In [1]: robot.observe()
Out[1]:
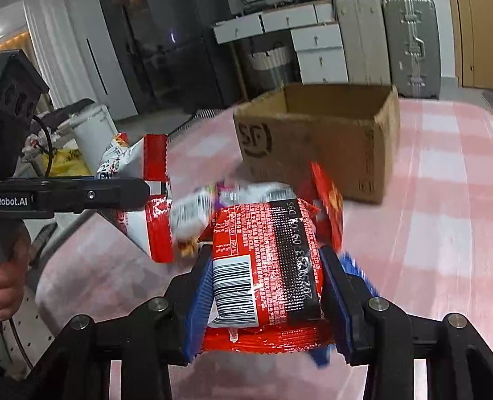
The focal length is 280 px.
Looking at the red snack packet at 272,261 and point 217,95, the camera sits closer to the red snack packet at 272,261.
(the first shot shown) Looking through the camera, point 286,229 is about 11.4 cm away.
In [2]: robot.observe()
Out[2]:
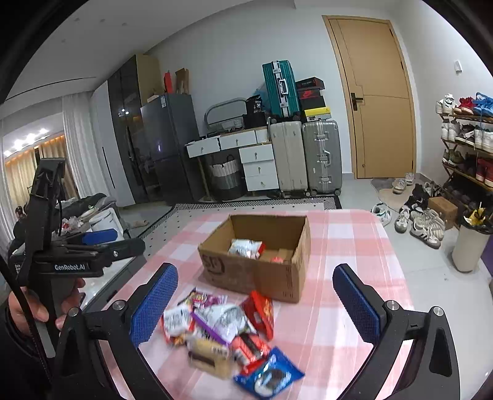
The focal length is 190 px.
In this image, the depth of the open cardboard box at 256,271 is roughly 34.5 cm.
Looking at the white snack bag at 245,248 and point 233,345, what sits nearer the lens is point 233,345.
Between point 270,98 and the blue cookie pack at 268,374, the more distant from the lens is point 270,98.
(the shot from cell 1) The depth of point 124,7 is 236.3 cm.
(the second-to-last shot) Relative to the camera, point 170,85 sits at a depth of 280.8 cm.
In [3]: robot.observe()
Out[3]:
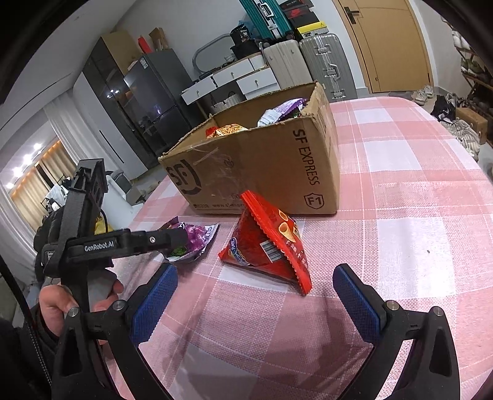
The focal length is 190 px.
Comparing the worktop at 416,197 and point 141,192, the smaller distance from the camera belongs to the worktop at 416,197.
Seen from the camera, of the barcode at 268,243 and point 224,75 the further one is point 224,75.
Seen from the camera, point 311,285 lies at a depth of 14.8 cm.
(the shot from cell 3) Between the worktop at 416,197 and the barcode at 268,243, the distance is 17.6 cm.
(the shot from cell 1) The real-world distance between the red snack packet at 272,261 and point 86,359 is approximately 7.7 cm.
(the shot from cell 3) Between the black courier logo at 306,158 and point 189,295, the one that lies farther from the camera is point 189,295.
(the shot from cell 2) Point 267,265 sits 32.7 cm from the camera.
